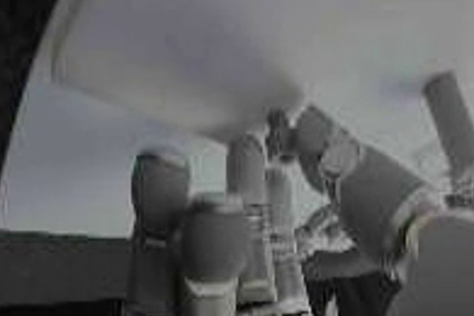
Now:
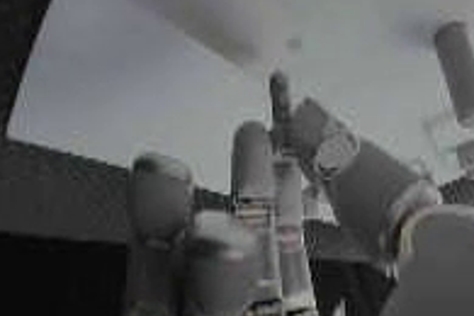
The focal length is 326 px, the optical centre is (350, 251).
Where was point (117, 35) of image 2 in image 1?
[93, 129]
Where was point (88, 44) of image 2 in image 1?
[64, 141]
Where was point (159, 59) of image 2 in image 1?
[139, 144]
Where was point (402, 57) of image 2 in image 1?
[391, 109]
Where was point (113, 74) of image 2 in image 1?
[93, 163]
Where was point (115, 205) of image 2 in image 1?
[108, 267]
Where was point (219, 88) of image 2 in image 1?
[205, 160]
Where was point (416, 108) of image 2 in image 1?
[406, 145]
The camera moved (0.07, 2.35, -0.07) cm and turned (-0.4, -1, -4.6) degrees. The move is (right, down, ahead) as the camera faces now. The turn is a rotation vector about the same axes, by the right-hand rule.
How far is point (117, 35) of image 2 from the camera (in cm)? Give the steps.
Same point in image 1: (93, 129)
Lens distortion: too large to triangulate
Depth by eye ≈ 9.8 cm
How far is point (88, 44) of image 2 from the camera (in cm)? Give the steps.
Same point in image 1: (64, 141)
Lens distortion: too large to triangulate
Depth by eye ≈ 9.4 cm
